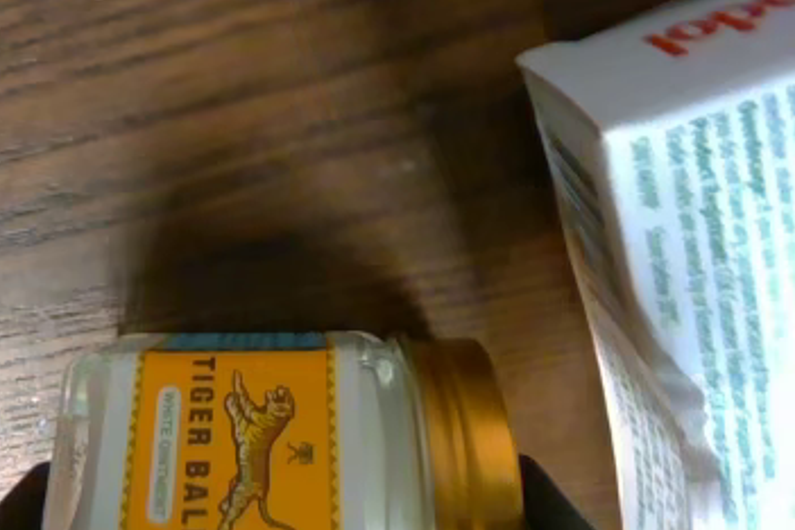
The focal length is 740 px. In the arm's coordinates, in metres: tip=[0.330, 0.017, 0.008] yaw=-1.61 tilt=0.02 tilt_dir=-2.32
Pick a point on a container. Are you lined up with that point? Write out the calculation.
Container: pixel (286, 488)
Where the gripper would land: (285, 400)
Error right in the picture ≈ 0.000 m
Error up in the picture ≈ 0.018 m (measured parallel to the ground, though from here the point appears below the landing spot)
Picture right, in the arm's axes = (cos(yaw), sin(yaw)) = (cos(-1.61), sin(-1.61)) = (-0.039, -0.999)
Picture up, in the arm's axes = (-sin(yaw), cos(yaw)) = (0.999, -0.039)
Move = error right · picture right + error up · picture up = 0.000 · (-0.039, -0.999) + 0.018 · (0.999, -0.039) = (0.018, -0.001) m
New position = tip + move = (0.330, 0.017) + (0.018, -0.001) = (0.348, 0.016) m
Length of the move = √(0.018² + (-0.001)²) = 0.018 m
Lined up (within 0.02 m)? 0.018 < 0.02, so yes
